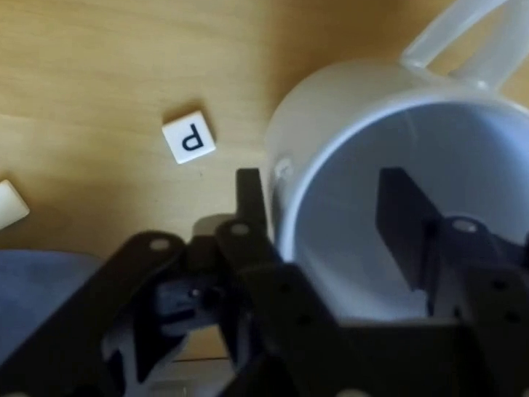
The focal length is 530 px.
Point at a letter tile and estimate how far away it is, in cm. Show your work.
Location: (189, 137)
Endpoints: (168, 146), (209, 129)
Size in pixels = √((209 − 168)² + (146 − 129)²) = 44 px
True size ≈ 2.0 cm
Distance = focal length × true size ÷ size in pixels = 530 × 2.0 ÷ 44 = 24.1 cm
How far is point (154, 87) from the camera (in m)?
0.23
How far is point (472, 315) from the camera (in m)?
0.09
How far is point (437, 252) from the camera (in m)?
0.12
